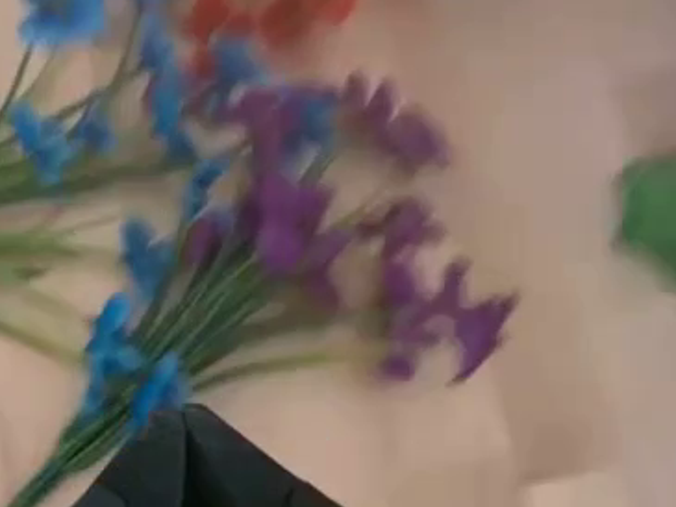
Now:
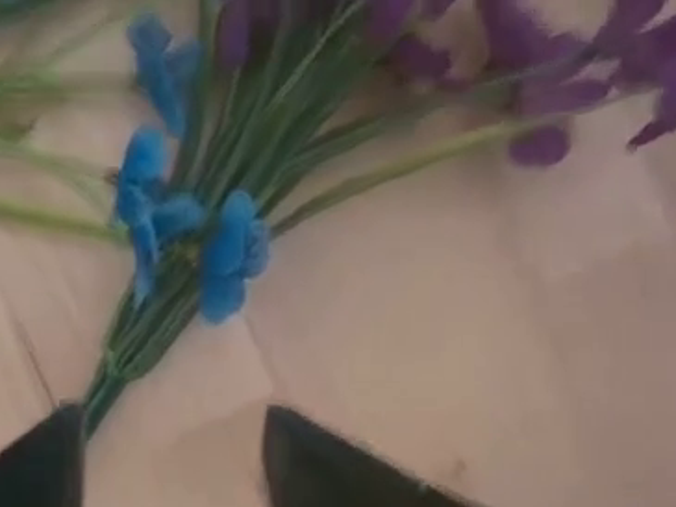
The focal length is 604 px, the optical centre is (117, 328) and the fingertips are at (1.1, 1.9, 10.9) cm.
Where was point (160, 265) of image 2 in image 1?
[108, 392]
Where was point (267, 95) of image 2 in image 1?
[205, 290]
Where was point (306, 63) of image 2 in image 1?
[241, 274]
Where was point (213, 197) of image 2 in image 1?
[155, 352]
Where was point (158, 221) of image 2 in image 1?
[108, 362]
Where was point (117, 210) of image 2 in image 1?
[89, 346]
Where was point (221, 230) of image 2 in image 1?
[151, 378]
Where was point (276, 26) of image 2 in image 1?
[227, 244]
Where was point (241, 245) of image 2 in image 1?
[161, 392]
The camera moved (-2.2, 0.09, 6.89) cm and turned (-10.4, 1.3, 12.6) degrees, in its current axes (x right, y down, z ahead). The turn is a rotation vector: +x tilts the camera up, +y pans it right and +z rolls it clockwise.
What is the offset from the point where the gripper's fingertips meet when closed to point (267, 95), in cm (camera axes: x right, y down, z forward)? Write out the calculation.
Match in image 1: (205, 290)
Lens distortion: small
With the camera's turn undone = (205, 290) rotated by (10.4, -1.3, -12.6) degrees = (171, 161)
Shift in x = 171 - 267 = -96 px
Pixels from centre = 171 - 117 = 54 px
Depth = (focal length * move right - pixels from centre * move ahead) / shift = (604 * (-2.2) - 54 * 6.89) / (-96) = (-1328.8 - 372.06) / (-96) = -1700.86 / (-96) = 17.7 cm
Right of the camera = (x - centre x) * depth / focal length = (267 - 117) * 17.7 / 604 = 4.4 cm
Down from the camera = (y - centre y) * depth / focal length = (95 - 328) * 17.7 / 604 = -6.8 cm
From the fingertips = (right, down, depth) - fingertips = (4.4, -6.8, 17.7) - (1.1, 1.9, 10.9) = (3.3, -8.7, 6.8) cm
Between the fingers? no
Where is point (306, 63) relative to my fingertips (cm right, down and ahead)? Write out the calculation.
Match in image 1: (241, 274)
Lens distortion: small
With the camera's turn undone = (241, 274) rotated by (10.4, -1.3, -12.6) degrees = (204, 136)
Shift in x = 204 - 306 = -102 px
Pixels from centre = 204 - 117 = 87 px
Depth = (focal length * move right - pixels from centre * move ahead) / shift = (604 * (-2.2) - 87 * 6.89) / (-102) = (-1328.8 - 599.43) / (-102) = -1928.23 / (-102) = 18.9 cm
Right of the camera = (x - centre x) * depth / focal length = (306 - 117) * 18.9 / 604 = 5.9 cm
Down from the camera = (y - centre y) * depth / focal length = (63 - 328) * 18.9 / 604 = -8.3 cm
From the fingertips = (right, down, depth) - fingertips = (5.9, -8.3, 18.9) - (1.1, 1.9, 10.9) = (4.8, -10.2, 8.0) cm
Between the fingers? no
